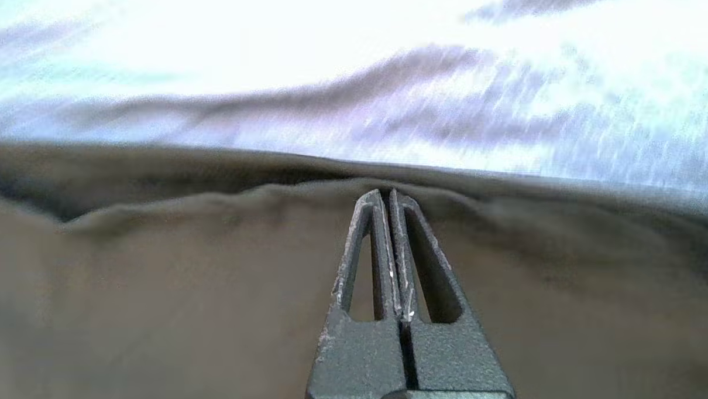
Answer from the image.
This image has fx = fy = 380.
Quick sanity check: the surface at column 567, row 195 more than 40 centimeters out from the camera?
no

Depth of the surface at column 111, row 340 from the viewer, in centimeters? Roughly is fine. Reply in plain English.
In this image, the depth of the surface at column 111, row 340 is roughly 18 centimeters.

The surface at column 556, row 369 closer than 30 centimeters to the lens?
yes

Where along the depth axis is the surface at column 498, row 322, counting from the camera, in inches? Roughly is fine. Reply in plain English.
The estimated depth of the surface at column 498, row 322 from the camera is 6 inches.

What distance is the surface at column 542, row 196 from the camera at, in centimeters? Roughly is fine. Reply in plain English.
The estimated depth of the surface at column 542, row 196 from the camera is 15 centimeters.

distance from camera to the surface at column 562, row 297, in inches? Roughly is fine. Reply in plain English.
In this image, the depth of the surface at column 562, row 297 is roughly 6 inches.

